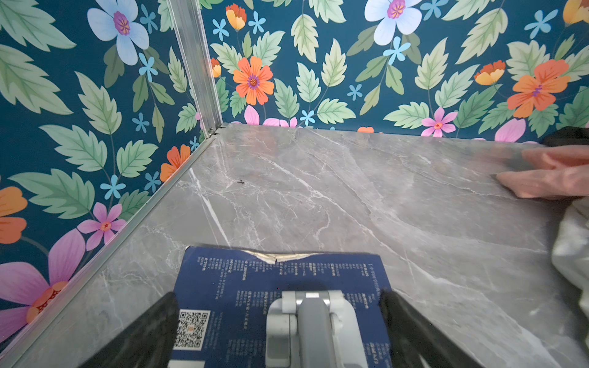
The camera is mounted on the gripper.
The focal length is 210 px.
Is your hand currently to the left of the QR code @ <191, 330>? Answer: no
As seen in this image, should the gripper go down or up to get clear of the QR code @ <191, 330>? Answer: up
